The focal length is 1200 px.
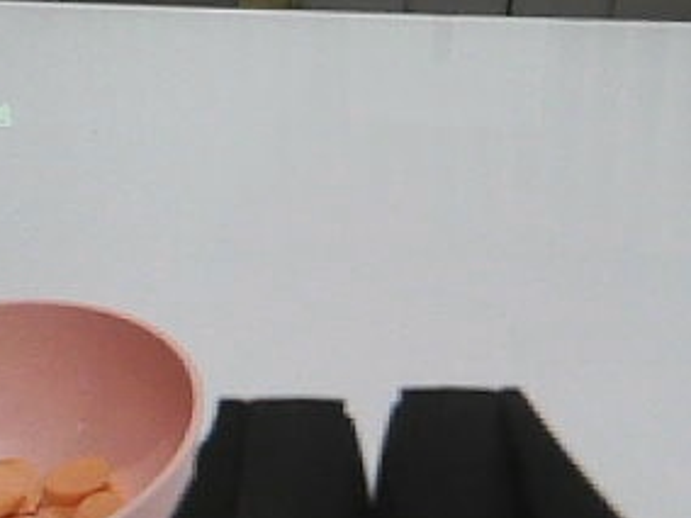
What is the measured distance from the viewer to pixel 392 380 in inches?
18.55

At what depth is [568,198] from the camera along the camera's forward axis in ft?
2.023

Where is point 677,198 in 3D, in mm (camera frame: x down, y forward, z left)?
(-32, 617, -171)

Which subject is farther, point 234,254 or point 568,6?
point 568,6

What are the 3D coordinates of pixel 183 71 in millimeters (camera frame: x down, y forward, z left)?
(-123, 780, 106)

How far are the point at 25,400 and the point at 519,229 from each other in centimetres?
26.7

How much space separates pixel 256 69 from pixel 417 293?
30.5 cm

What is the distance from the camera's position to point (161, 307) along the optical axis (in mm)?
518

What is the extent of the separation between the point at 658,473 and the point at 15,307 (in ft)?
0.745

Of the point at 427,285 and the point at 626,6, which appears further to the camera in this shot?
the point at 626,6

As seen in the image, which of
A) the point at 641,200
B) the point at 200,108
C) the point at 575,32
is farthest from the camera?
the point at 575,32

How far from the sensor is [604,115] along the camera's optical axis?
715 mm

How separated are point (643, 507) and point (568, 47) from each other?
19.14 inches

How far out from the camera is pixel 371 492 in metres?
0.114

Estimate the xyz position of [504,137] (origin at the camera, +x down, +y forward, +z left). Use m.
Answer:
(-0.070, 0.684, -0.092)

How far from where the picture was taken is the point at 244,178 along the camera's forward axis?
0.636 meters

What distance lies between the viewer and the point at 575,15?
1.247 m

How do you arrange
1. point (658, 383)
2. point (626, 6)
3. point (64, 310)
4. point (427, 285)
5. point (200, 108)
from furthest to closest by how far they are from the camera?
point (626, 6)
point (200, 108)
point (427, 285)
point (658, 383)
point (64, 310)

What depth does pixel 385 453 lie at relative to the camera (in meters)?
0.109

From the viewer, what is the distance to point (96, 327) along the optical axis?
0.404 meters

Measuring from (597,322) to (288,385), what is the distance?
5.39 inches

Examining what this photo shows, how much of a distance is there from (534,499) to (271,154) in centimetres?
57.4
